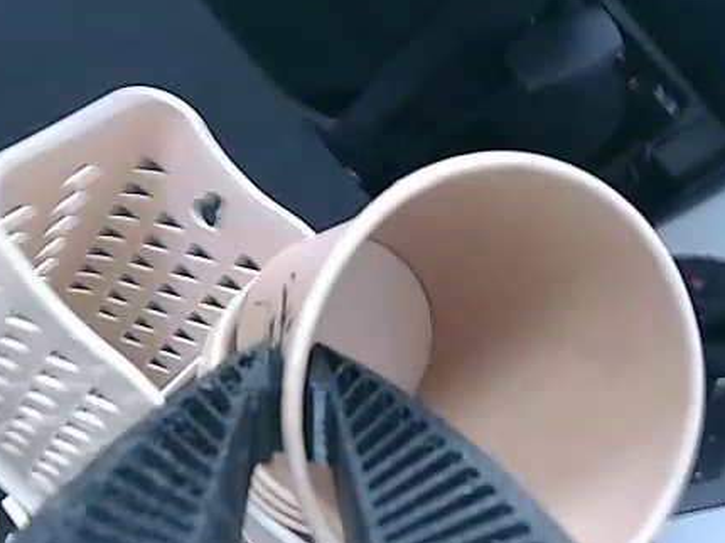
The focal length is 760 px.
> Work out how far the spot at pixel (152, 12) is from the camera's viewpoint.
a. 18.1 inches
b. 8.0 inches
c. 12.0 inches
a
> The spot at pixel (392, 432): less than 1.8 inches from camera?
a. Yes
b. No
b
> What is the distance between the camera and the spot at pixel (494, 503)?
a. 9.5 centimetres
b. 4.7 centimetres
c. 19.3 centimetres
a
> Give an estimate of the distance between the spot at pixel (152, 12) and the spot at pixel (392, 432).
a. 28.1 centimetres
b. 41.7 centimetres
b
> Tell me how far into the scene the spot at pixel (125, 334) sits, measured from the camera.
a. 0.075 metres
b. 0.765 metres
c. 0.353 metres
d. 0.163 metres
c
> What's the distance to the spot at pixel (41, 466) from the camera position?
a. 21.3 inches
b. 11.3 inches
b
